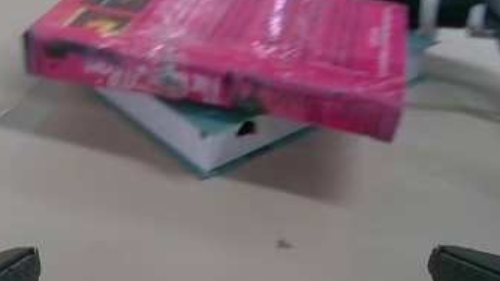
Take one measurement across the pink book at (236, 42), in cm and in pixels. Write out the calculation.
Physical span: about 22.9 cm
Endpoints: (52, 8), (406, 75)
Apparent span = sqrt((406 - 52)^2 + (75 - 8)^2) = 360 px
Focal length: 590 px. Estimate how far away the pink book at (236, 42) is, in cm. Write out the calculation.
Distance from the camera = focal length * physical span / apparent span = 590 * 22.9 / 360 = 37.5 cm
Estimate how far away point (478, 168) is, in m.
0.38
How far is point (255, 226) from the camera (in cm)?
32.2
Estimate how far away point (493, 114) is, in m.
0.44
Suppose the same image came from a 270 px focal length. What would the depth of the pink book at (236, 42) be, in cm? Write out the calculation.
Distance from the camera = focal length * physical span / apparent span = 270 * 22.9 / 360 = 17.2 cm
